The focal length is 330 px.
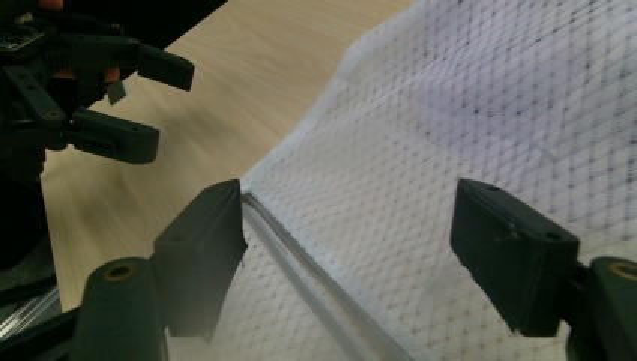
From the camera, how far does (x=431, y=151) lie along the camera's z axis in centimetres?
17.7

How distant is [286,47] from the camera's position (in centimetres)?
30.9

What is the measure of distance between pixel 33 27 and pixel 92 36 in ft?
0.10

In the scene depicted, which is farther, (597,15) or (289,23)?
(289,23)

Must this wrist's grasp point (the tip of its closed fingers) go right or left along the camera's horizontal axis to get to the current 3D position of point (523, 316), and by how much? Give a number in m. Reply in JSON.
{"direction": "right", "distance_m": 0.036}

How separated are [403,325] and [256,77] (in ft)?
0.79

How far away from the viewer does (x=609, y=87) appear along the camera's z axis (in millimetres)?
130

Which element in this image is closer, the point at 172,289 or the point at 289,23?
the point at 172,289

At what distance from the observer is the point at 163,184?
258 millimetres

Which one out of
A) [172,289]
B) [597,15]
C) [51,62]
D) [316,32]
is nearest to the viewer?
[172,289]

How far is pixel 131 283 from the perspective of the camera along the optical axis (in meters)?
0.06

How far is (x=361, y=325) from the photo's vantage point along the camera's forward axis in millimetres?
147

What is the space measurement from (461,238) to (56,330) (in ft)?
0.32

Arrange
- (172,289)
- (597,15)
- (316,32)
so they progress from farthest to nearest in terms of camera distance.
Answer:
(316,32) > (597,15) > (172,289)

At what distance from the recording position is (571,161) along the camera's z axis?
0.14 metres

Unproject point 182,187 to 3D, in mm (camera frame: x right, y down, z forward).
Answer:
(-103, 5, 248)

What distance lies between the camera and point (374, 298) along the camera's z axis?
15.1 cm

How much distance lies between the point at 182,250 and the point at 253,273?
0.408 feet

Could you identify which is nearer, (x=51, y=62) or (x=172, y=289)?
(x=172, y=289)

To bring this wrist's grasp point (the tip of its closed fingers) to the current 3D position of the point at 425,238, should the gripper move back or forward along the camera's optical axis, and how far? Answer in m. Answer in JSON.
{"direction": "forward", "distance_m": 0.043}

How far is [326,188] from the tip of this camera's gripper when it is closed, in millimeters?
87

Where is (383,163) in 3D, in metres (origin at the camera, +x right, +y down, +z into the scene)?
(0.038, -0.010, 0.188)

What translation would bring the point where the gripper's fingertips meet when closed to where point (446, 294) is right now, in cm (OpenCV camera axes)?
(4.6, 4.2, 2.7)

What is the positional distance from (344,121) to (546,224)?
153mm

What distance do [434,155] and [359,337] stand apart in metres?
0.10

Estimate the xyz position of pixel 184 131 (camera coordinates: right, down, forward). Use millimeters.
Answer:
(-119, -43, 289)

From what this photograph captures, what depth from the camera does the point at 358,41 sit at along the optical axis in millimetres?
211
